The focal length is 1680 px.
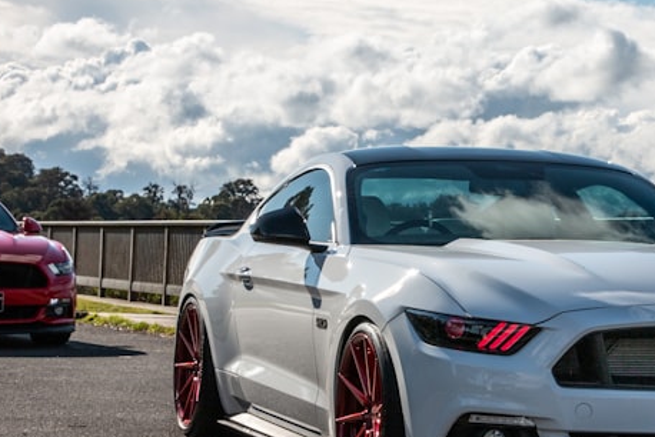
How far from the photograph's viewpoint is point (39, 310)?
15.8 metres

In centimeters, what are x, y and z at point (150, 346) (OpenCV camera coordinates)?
(-170, 124, 1636)

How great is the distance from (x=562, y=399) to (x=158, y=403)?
5.24m

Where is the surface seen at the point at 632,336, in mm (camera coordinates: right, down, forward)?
(1142, 442, 6232)

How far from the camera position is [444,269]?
662cm

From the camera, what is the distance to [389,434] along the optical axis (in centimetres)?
649

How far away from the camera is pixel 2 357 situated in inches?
577

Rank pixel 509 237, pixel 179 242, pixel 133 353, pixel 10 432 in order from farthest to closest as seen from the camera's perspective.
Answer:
1. pixel 179 242
2. pixel 133 353
3. pixel 10 432
4. pixel 509 237

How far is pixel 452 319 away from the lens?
20.8 ft

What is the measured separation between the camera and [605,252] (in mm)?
6967

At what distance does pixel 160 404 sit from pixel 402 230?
12.4 feet

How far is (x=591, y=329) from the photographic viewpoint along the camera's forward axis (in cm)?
617

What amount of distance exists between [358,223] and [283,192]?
4.32ft

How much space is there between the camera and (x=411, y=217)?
7.65 m

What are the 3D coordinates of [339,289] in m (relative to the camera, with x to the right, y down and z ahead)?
(0.05, 0.30, 7.19)

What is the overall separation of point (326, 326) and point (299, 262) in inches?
23.8

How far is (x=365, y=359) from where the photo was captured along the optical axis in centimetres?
684

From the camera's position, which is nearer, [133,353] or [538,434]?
[538,434]

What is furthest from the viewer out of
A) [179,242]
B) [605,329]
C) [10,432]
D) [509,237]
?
[179,242]

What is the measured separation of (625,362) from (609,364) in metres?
0.07

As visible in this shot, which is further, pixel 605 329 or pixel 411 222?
pixel 411 222

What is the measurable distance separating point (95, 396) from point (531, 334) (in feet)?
18.5
